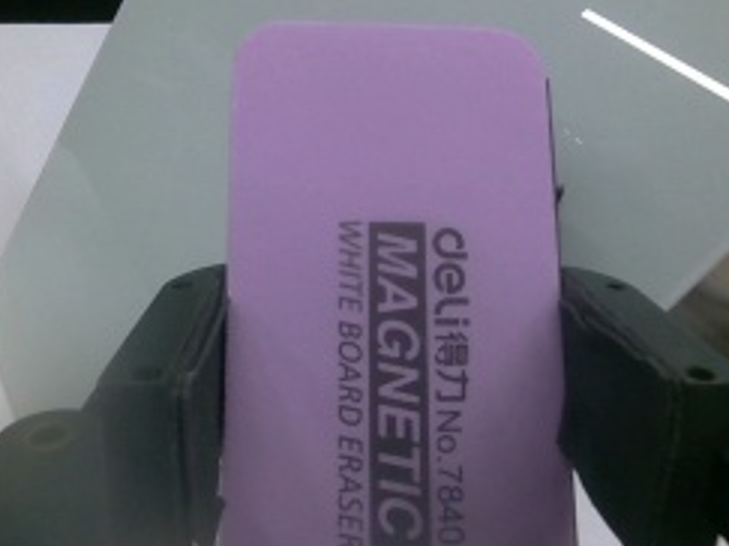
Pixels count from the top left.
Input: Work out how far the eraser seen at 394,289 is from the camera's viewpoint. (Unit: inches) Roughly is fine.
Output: 3
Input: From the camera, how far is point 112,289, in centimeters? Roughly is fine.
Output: 23
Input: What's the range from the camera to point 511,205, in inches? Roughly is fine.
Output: 3
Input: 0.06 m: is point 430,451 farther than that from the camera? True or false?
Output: true
